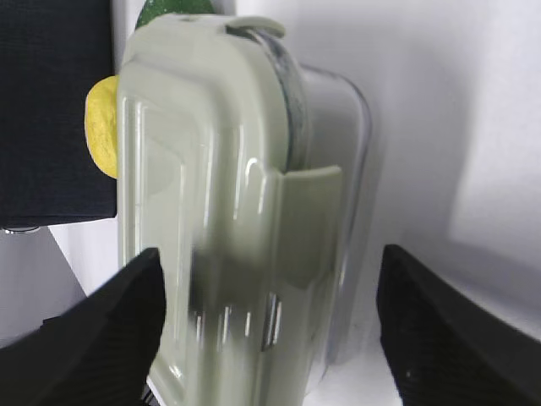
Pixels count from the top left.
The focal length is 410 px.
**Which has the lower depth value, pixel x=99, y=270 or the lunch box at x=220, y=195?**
lunch box at x=220, y=195

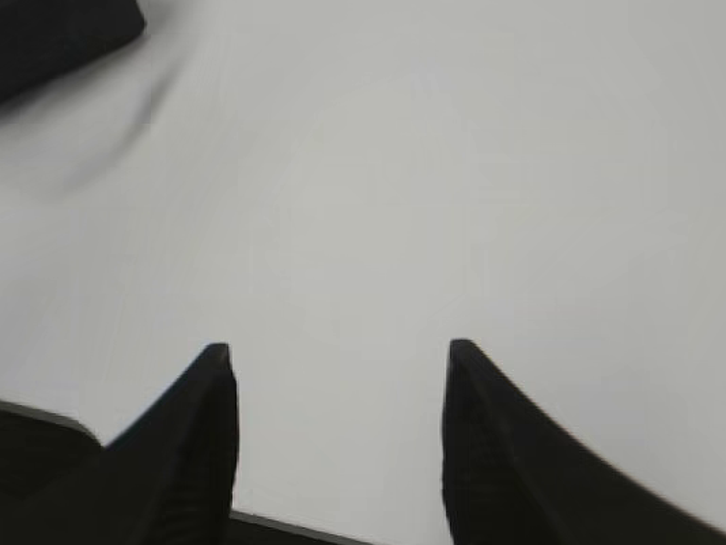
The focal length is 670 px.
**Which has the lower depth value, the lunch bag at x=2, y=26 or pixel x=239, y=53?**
lunch bag at x=2, y=26

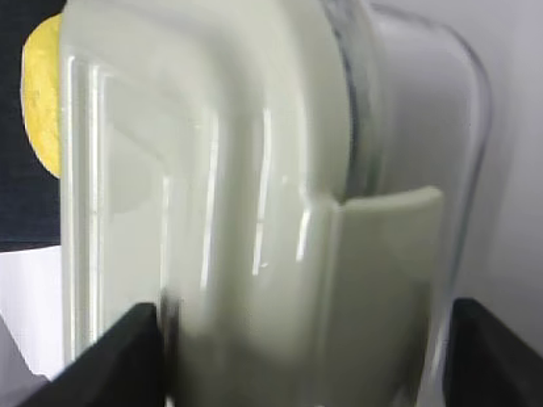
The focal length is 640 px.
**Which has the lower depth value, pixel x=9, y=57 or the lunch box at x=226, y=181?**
lunch box at x=226, y=181

